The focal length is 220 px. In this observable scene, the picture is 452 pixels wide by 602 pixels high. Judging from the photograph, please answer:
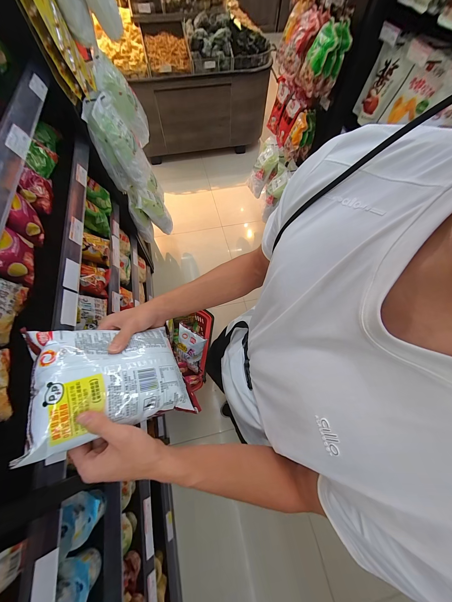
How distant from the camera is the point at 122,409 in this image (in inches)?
11.46

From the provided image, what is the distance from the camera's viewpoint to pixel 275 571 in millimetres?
1156

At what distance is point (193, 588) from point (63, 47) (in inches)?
88.76

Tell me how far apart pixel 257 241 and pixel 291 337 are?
5.978 feet

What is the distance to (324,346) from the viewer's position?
8.83 inches

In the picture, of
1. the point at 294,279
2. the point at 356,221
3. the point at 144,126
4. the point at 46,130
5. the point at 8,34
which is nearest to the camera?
the point at 356,221

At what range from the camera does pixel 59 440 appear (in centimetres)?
24.4

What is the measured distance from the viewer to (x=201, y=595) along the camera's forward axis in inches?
41.98

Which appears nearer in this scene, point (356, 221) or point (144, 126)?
point (356, 221)

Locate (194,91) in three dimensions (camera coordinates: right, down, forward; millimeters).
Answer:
(-266, -1759, 1844)

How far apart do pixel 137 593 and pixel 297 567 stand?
38.70 inches

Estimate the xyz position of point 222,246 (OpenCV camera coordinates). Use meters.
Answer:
(-0.033, -0.474, 1.902)

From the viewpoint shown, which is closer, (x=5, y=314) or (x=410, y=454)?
(x=410, y=454)

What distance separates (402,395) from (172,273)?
1.714 meters

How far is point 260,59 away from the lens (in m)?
1.797

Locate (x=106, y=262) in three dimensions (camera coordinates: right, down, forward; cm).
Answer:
(-50.2, -16.2, 92.7)

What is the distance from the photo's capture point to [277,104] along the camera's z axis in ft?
4.065

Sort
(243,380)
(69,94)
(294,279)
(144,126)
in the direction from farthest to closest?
(144,126)
(69,94)
(243,380)
(294,279)

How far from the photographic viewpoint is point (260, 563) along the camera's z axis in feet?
3.909

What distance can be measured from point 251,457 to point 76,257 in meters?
0.691

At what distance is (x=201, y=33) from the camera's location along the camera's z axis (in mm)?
1631

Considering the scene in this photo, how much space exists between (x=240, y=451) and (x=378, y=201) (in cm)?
38.4

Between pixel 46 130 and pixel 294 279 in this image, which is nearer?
pixel 294 279
